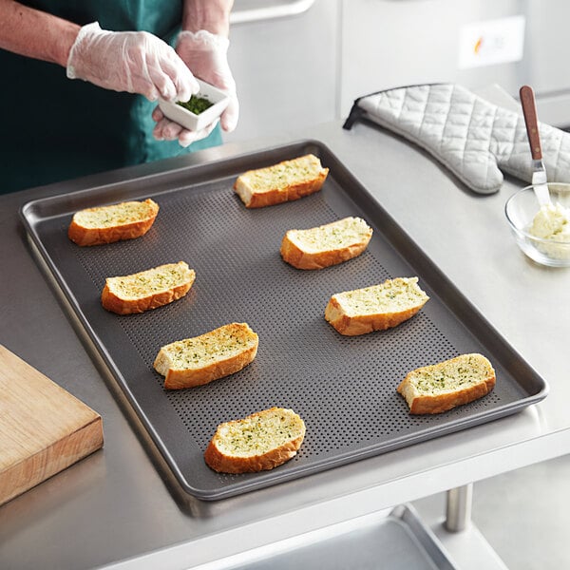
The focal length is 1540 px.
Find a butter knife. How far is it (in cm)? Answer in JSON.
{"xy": [534, 144], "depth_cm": 226.9}
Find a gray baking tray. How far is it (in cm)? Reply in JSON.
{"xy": [272, 312], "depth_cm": 207.9}
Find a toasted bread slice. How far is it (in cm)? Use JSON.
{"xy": [206, 356], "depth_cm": 196.8}
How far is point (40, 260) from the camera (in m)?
2.182
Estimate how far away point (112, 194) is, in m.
2.292
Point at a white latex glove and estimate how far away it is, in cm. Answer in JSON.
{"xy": [130, 64], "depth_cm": 224.4}
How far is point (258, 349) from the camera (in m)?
2.018
